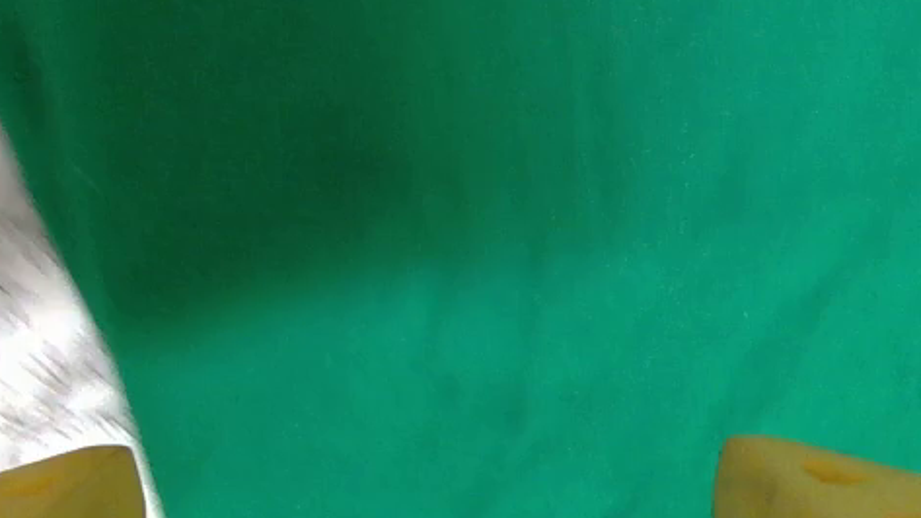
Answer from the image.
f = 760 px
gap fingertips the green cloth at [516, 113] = 8.4 centimetres
